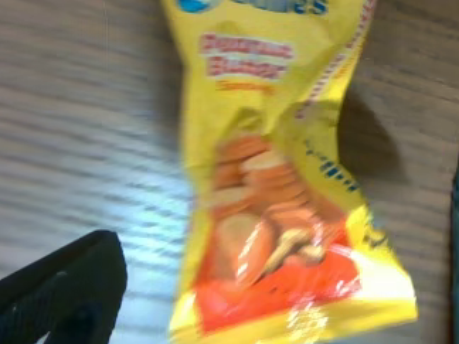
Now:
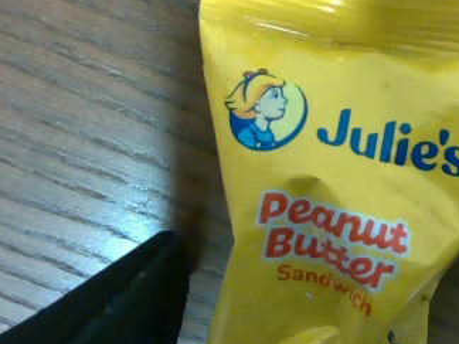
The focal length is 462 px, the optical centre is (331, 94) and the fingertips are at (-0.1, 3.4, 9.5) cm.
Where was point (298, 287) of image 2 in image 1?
[231, 93]
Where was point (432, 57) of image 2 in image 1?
out of view
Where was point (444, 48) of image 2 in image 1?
out of view
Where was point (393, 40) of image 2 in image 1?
out of view
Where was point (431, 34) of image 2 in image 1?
out of view
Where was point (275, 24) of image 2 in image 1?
out of view
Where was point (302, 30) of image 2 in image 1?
out of view
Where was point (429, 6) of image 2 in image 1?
out of view
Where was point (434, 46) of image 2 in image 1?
out of view
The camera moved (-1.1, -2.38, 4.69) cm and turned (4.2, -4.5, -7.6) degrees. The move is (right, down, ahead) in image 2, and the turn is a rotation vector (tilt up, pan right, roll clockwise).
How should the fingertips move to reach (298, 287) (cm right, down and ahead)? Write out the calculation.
Match in image 1: (231, 93)
Lens distortion: small
Without the rotation = (231, 93) rotated by (-4.2, 4.5, 7.6) degrees = (267, 116)
Parallax in y = 116 - 287 = -171 px
Pixels from centre = 116 - 94 = 22 px
Depth = (focal length · move down - pixels from centre · move ahead) / parallax = (462 · (-2.38) - 22 · 4.69) / (-171) = (-1099.56 - 103.18) / (-171) = -1202.74 / (-171) = 7.0 cm
Right of the camera = (x - centre x) · depth / focal length = (298 - 331) · 7.0 / 462 = -0.5 cm
Down from the camera = (y - centre y) · depth / focal length = (287 - 94) · 7.0 / 462 = 2.9 cm
Offset = (right, down, depth) - fingertips = (-0.5, 2.9, 7.0) - (-0.1, 3.4, 9.5) = (-0.4, -0.5, -2.5) cm
Is that point where the fingertips would close? maybe
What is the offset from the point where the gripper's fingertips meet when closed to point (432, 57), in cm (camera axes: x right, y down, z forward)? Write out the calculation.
Match in image 1: out of view, so can't triangulate
Depth by eye ≈ 7.7 cm
Right of the camera = (x - centre x) · depth / focal length = (432 - 331) · 7.7 / 462 = 1.7 cm
Down from the camera = (y - centre y) · depth / focal length = (57 - 94) · 7.7 / 462 = -0.6 cm
Offset = (right, down, depth) - fingertips = (1.7, -0.6, 7.7) - (-0.1, 3.4, 9.5) = (1.8, -4.0, -1.8) cm
Is that point where the fingertips would close? no
